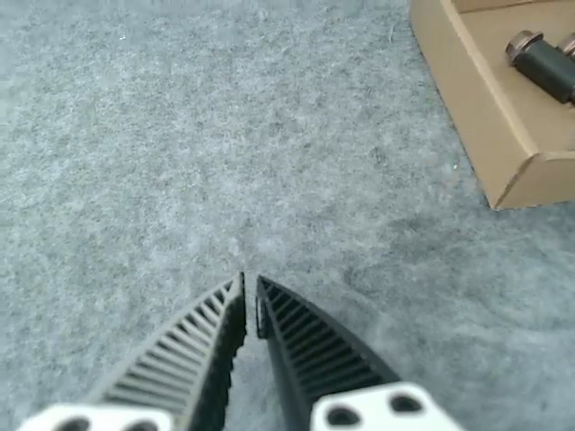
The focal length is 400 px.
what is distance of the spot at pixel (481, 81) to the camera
About 0.187 metres.
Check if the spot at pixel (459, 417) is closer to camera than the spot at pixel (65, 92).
Yes.
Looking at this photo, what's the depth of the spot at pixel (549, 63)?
About 0.225 metres.
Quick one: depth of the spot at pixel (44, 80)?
About 0.275 metres.
